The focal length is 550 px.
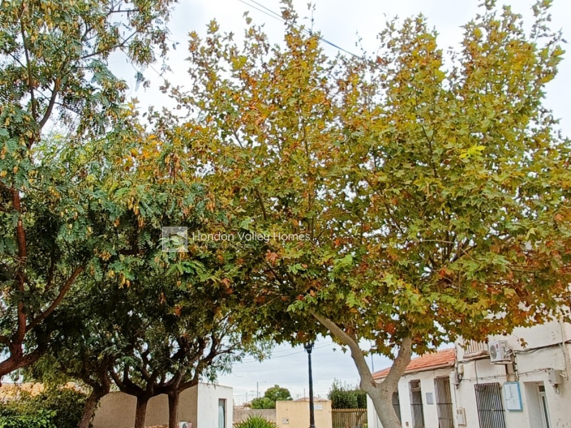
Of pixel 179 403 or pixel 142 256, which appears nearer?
pixel 142 256

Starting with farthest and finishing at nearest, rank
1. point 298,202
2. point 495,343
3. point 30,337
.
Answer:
1. point 495,343
2. point 30,337
3. point 298,202

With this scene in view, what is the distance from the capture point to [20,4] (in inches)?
300

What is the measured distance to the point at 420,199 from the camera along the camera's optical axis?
316 inches

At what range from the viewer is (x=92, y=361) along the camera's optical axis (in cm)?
1243

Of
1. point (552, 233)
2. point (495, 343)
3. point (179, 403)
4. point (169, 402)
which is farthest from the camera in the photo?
point (179, 403)

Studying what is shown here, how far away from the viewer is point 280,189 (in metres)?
8.58

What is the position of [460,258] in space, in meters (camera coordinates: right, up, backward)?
(2.50, -0.65, -8.17)

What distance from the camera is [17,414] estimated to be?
13.9 metres

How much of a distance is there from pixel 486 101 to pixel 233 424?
93.2ft

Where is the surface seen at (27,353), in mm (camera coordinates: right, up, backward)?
(-5051, -2737, -10270)

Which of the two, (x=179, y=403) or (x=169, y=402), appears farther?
(x=179, y=403)

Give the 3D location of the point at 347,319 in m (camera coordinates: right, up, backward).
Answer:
(0.98, -1.69, -8.88)

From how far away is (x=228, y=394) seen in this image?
3057 cm

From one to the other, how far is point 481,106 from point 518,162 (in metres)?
0.98

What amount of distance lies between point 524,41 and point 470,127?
2154mm

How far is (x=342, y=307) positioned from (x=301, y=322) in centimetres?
166

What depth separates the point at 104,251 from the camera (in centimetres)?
762

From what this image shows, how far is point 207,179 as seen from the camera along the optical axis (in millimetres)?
9064

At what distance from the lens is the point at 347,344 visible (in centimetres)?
948

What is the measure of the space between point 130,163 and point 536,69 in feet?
20.8

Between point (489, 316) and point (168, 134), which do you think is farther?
point (489, 316)

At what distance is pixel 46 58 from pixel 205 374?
45.5 feet
